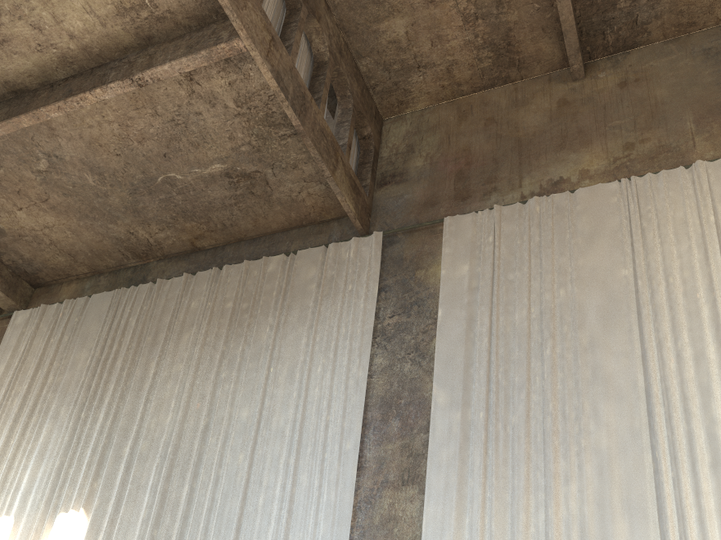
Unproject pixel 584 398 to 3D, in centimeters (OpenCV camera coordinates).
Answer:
(257, 145, 806)

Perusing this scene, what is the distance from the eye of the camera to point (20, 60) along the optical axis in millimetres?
10408

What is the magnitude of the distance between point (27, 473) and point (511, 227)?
27.2 feet

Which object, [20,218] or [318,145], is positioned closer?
[318,145]

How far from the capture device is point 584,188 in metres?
10.1

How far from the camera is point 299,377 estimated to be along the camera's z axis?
32.8 ft

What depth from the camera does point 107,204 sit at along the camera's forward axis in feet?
40.8

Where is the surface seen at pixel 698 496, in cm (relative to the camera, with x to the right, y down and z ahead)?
(339, 224, 687)

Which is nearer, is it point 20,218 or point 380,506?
point 380,506

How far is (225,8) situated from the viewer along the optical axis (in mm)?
8827

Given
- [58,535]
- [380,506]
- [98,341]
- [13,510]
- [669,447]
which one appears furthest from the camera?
[98,341]

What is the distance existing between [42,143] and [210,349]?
13.3 feet

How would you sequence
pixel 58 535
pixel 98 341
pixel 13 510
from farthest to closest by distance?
pixel 98 341 > pixel 13 510 > pixel 58 535

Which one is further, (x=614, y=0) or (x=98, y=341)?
(x=98, y=341)

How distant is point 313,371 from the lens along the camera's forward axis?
1003cm

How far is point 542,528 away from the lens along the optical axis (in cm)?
732

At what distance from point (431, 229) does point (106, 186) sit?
5339 millimetres

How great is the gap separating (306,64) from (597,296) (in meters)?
5.60

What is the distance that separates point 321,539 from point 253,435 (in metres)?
1.95

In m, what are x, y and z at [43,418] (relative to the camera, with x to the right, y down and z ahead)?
(-5.21, 2.44, 11.73)

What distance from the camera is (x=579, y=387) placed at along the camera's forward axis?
8.16m

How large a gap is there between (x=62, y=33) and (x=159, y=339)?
4554mm

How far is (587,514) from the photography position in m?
7.19
